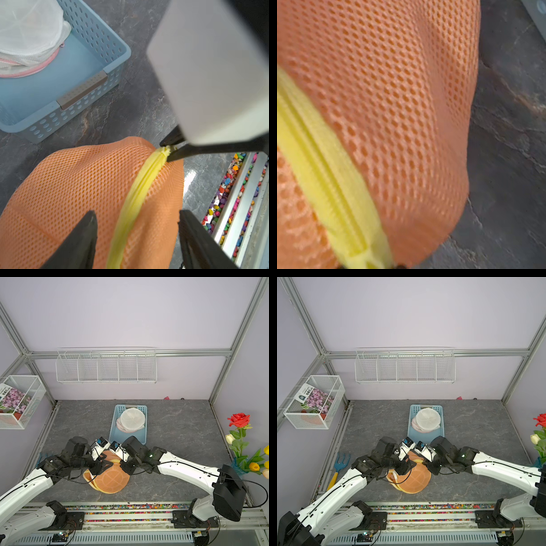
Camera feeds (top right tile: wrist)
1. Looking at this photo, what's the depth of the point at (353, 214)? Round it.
0.09 m
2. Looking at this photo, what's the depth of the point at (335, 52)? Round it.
0.11 m
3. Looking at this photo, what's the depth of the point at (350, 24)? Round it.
0.11 m
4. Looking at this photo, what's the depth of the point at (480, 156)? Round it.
0.25 m
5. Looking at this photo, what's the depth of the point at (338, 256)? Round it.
0.09 m
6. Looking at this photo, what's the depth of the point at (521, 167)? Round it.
0.25 m
